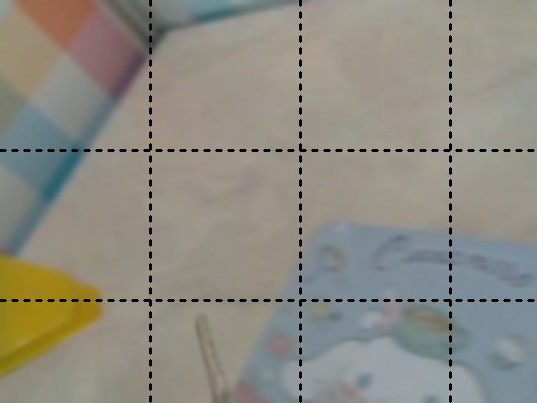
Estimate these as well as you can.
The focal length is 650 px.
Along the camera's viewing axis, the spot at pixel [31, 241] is 747 millimeters out.
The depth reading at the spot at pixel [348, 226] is 369 millimeters.
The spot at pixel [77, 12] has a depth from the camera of 867 millimeters.
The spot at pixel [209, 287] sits 521 millimeters from the camera.
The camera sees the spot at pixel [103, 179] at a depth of 731 millimeters.
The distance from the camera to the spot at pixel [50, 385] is 562 millimeters.
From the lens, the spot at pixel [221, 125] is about 660 millimeters away.
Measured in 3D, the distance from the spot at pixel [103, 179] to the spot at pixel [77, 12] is 278 millimeters.
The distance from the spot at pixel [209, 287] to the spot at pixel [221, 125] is 202 millimeters.
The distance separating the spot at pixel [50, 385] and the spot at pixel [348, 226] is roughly 339 millimeters.
